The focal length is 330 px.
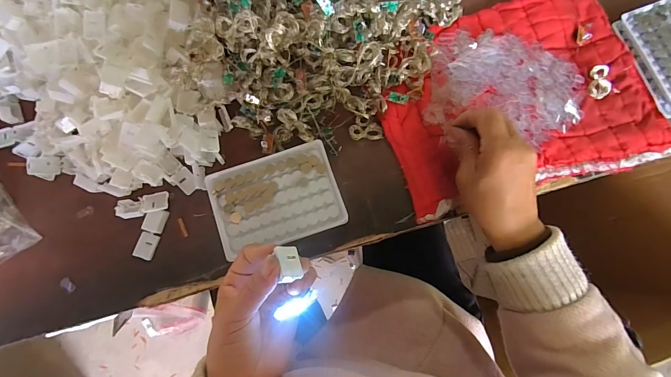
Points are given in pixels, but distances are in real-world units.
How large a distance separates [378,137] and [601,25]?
0.989 ft

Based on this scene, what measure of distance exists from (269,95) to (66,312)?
31.4cm

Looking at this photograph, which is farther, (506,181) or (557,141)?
(557,141)

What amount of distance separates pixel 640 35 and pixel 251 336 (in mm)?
528

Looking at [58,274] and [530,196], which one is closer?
[530,196]

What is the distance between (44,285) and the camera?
347mm

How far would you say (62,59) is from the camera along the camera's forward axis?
1.082 ft

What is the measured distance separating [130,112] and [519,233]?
39.6 centimetres

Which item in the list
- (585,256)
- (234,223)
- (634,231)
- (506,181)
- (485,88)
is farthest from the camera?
(585,256)

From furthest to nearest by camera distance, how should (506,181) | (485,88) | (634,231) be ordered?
(634,231)
(485,88)
(506,181)

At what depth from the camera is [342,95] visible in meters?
0.368

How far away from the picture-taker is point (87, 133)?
1.082 feet

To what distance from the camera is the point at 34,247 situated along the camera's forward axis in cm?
34.8

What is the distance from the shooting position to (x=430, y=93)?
383 mm

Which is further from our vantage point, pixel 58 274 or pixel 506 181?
pixel 58 274

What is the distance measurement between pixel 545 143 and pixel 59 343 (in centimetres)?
135.8

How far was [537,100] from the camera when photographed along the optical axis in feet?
1.229

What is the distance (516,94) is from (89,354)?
4.268ft

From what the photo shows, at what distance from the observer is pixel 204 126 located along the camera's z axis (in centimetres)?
35.7

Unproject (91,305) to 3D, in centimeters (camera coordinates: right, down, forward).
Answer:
(-25.8, 12.4, 34.4)

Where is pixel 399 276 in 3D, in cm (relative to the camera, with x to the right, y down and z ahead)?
(8.8, 12.1, 45.0)

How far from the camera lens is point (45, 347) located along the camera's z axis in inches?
38.97

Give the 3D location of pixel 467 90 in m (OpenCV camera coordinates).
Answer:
(0.152, -0.114, 0.383)
